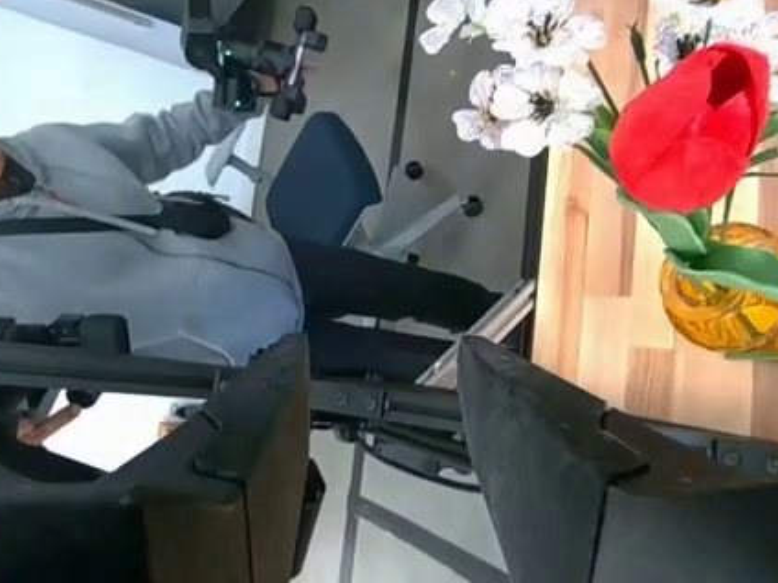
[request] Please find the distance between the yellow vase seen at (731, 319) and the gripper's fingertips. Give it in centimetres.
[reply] 28.6
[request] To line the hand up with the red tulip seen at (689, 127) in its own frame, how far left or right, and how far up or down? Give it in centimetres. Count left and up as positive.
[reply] -6.3, 3.7
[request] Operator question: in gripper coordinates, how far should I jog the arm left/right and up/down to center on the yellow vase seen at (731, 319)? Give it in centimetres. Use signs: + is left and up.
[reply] -19.8, -8.8
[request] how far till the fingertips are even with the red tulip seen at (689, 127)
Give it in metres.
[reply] 0.030
